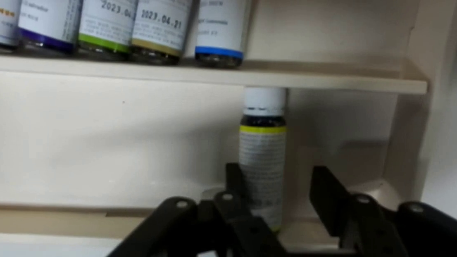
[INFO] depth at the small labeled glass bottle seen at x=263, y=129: 5.9 inches
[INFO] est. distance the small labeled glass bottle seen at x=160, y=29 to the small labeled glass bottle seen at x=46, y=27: 2.0 inches
